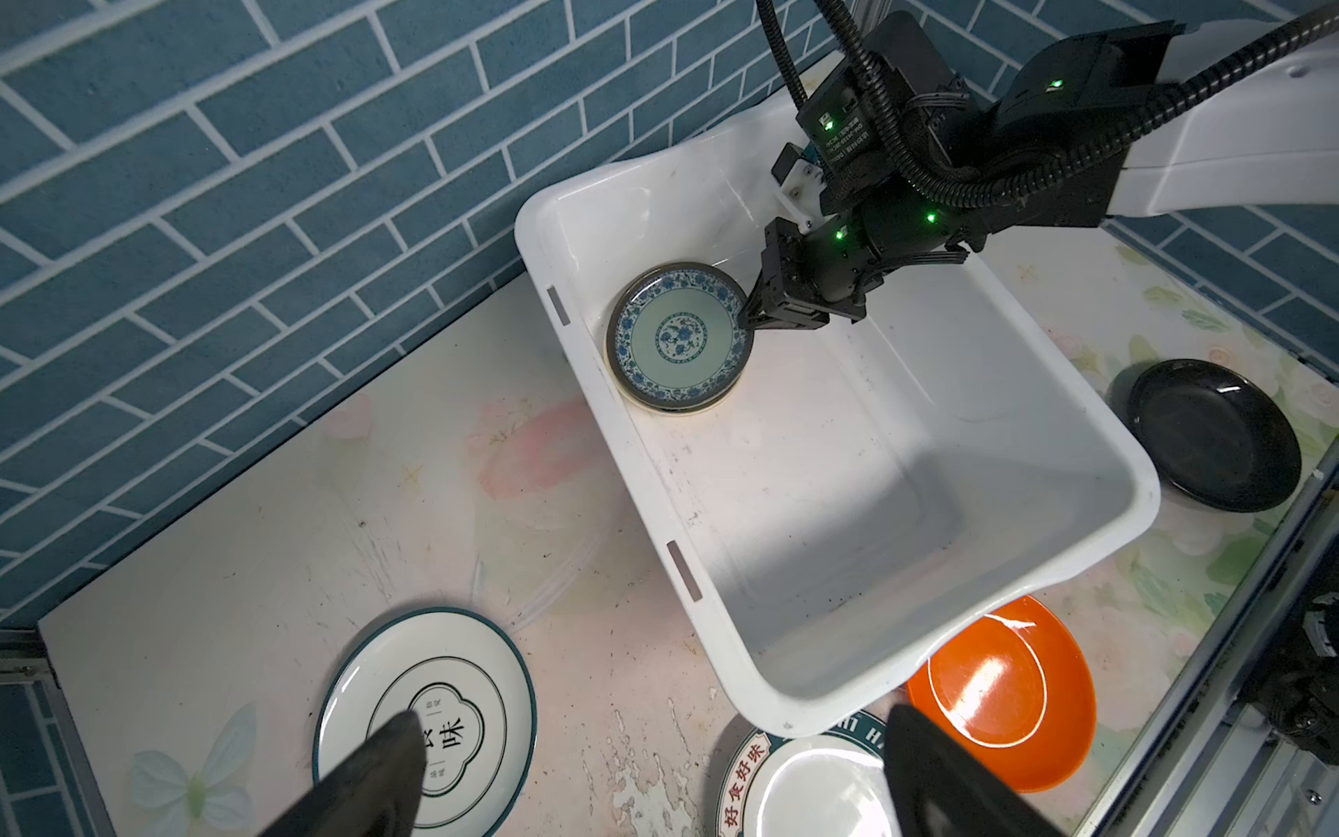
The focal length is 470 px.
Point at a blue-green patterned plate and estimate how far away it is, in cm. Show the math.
Location: (681, 344)
Edges: (667, 264), (690, 410)
Span in the image = sqrt((690 - 667)^2 + (410 - 264)^2) = 148 px
Real span: about 14.7 cm
Depth = focal length * real span / span in the image = 470 * 14.7 / 148 = 46.7 cm
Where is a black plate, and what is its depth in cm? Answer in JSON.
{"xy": [1188, 405], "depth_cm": 47.5}
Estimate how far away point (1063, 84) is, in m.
0.223
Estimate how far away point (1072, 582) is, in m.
0.430
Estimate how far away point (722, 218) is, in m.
0.490
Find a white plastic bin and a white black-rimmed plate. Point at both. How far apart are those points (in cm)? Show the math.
White plastic bin: at (913, 472), depth: about 45.6 cm
White black-rimmed plate: at (439, 664), depth: about 40.9 cm
Difference across the image: about 46.6 cm
Depth difference = 45.6 - 40.9 = 4.7 cm
Distance = sqrt(difference across the image^2 + depth difference^2) = sqrt(46.6^2 + 4.7^2) = 46.8 cm
